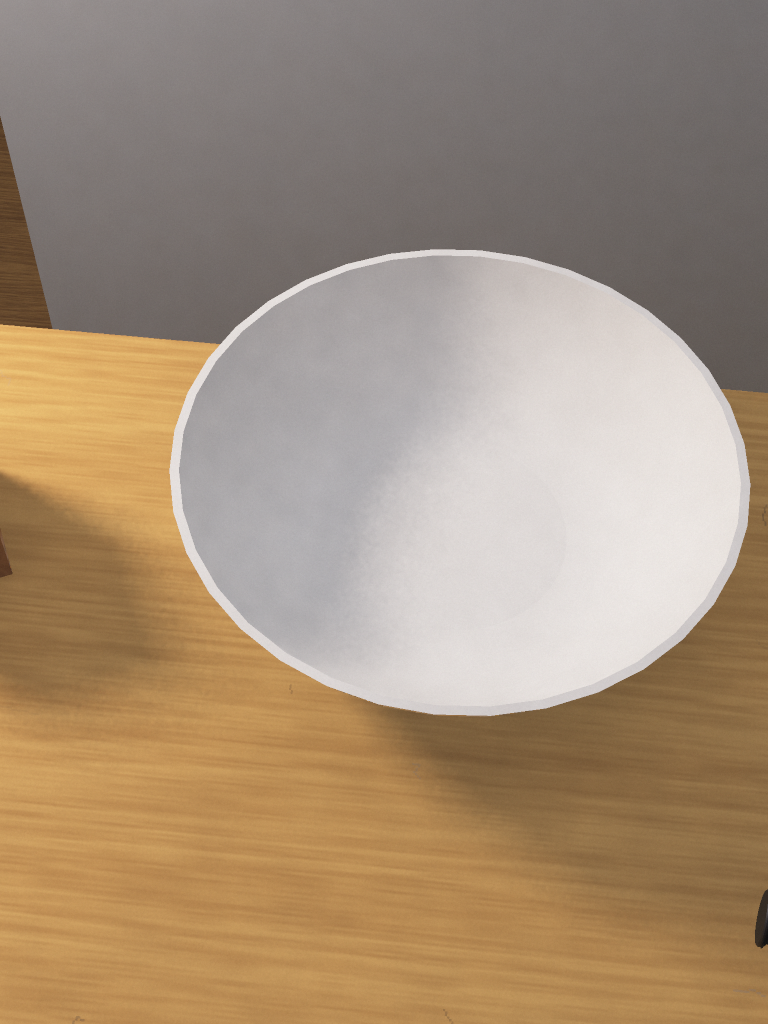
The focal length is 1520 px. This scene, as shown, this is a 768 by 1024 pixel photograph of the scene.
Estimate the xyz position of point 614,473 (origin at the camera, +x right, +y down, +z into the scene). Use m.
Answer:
(0.080, -0.013, 0.527)

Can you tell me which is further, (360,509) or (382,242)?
(382,242)

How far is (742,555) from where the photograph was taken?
522 mm

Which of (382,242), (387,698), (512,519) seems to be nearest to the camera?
(387,698)

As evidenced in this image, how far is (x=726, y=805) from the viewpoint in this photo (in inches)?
18.45

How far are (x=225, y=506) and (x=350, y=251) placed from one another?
1.823 feet

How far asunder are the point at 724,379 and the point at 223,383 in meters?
0.656

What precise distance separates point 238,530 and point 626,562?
5.10 inches

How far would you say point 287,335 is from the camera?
52.9 cm

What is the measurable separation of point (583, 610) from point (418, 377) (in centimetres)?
10.8

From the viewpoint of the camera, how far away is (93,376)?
56.4cm

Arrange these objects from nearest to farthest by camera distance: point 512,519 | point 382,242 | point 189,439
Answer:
point 189,439 < point 512,519 < point 382,242

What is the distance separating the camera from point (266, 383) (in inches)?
20.70

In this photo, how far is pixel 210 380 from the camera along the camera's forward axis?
1.657ft

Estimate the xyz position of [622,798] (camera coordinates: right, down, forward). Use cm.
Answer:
(7.4, 8.9, 47.0)

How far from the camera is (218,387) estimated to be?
509 mm

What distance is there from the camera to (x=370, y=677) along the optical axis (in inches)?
18.47

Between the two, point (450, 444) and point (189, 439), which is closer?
point (189, 439)

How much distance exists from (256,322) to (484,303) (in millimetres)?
84

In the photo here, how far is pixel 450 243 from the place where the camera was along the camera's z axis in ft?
3.314

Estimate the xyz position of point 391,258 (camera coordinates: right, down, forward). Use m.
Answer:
(0.003, -0.090, 0.536)

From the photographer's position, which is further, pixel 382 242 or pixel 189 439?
pixel 382 242

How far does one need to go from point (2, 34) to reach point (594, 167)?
36.8cm
